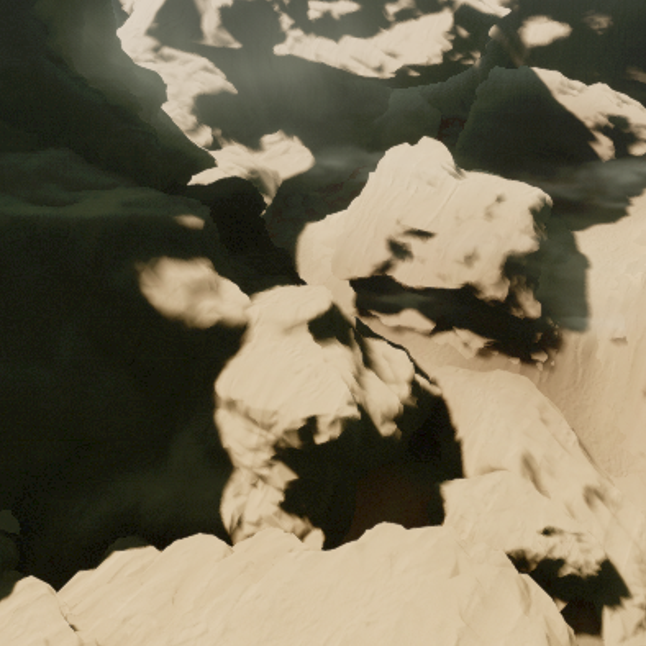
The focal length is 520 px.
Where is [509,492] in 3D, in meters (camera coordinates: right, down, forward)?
(7.77, 6.99, 21.37)

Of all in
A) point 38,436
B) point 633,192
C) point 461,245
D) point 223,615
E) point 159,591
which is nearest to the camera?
point 223,615

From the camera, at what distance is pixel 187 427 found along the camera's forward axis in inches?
890

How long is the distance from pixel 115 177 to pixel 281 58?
3309cm

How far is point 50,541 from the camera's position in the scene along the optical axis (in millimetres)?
20591

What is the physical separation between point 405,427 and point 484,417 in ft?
13.1

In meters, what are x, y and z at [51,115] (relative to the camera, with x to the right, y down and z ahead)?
(-15.04, -11.67, 30.33)

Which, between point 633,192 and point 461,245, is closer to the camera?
point 461,245

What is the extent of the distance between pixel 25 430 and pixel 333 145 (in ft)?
148

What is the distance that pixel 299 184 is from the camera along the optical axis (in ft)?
178

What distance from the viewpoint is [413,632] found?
1426cm

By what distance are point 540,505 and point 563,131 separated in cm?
4224

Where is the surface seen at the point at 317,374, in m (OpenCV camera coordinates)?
(-0.15, 2.02, 21.08)

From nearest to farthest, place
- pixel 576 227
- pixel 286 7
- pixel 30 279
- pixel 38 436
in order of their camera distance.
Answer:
1. pixel 38 436
2. pixel 30 279
3. pixel 576 227
4. pixel 286 7

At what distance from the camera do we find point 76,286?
76.5 feet

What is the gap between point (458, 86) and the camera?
70.1 m

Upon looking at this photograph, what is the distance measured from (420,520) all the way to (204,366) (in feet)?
44.6

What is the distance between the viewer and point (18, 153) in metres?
27.5

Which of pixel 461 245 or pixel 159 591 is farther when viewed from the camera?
pixel 461 245

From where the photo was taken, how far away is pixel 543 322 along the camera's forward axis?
118 ft

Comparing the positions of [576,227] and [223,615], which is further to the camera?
[576,227]

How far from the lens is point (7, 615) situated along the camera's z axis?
1501cm

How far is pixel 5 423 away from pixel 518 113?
5327 centimetres
